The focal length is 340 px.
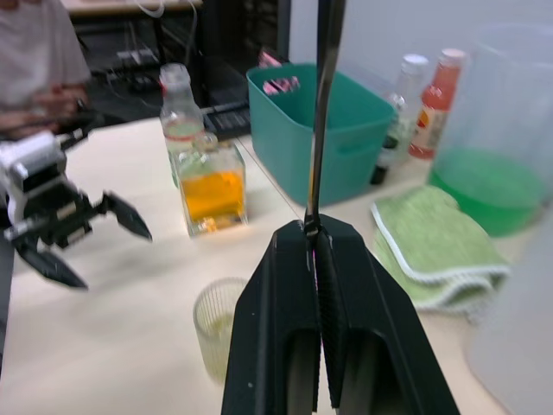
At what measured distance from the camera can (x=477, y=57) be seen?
44.0 centimetres

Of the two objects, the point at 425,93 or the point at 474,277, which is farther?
the point at 425,93

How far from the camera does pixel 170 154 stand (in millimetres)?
541

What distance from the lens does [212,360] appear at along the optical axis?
315mm

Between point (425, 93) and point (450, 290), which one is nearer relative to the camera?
point (450, 290)

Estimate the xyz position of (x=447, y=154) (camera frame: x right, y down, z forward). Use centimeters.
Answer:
(25.6, -7.5, 50.6)

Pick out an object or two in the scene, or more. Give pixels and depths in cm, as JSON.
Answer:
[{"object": "person", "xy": [35, 61], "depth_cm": 95.4}]

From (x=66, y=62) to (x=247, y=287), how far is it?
1.200m

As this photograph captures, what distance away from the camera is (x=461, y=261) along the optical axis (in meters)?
0.393

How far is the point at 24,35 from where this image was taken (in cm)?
92.5

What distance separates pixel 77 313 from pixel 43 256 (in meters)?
0.118

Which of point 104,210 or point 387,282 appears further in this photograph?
point 104,210

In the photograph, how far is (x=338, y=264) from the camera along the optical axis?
7.1 centimetres

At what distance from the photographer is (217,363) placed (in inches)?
12.52

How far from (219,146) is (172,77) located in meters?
0.125

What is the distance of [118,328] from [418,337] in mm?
400

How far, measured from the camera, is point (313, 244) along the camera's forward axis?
8.5 cm

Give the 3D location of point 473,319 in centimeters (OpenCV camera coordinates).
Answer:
(23.6, 13.6, 40.0)
